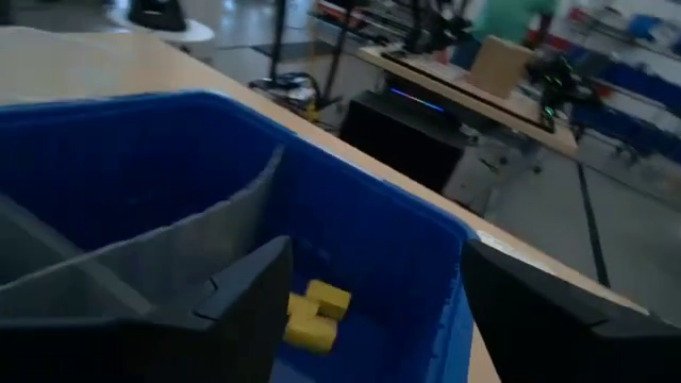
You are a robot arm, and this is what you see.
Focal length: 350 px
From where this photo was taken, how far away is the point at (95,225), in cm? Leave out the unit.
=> 39.9
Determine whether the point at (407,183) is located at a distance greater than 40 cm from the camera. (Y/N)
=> Y
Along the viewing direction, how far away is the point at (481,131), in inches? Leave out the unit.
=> 77.6
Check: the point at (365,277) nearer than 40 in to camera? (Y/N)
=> Y
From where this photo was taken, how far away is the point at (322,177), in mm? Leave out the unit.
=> 466
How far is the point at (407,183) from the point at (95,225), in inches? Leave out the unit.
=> 25.5
